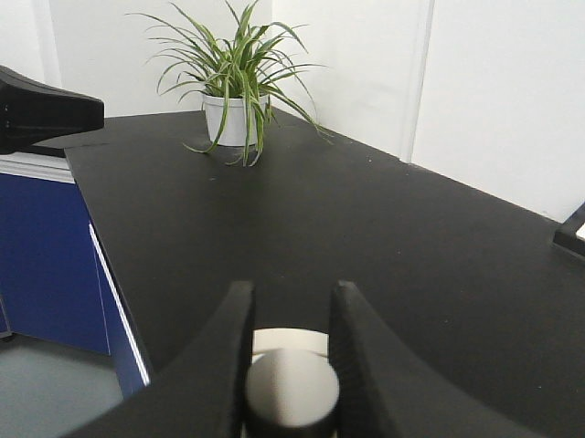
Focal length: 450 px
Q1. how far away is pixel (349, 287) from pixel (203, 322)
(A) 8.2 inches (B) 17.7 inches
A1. (B) 17.7 inches

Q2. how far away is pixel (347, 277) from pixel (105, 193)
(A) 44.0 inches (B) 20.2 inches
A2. (B) 20.2 inches

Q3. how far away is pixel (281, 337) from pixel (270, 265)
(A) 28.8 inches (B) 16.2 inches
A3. (B) 16.2 inches

